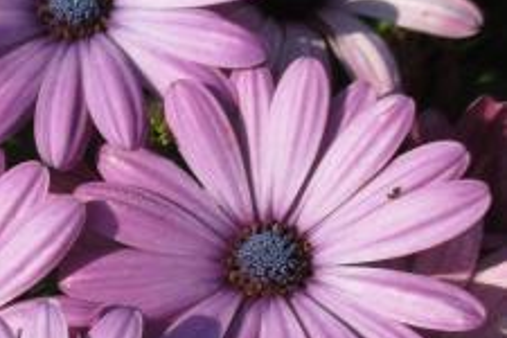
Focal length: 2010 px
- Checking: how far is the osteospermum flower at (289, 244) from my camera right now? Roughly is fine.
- 311 mm
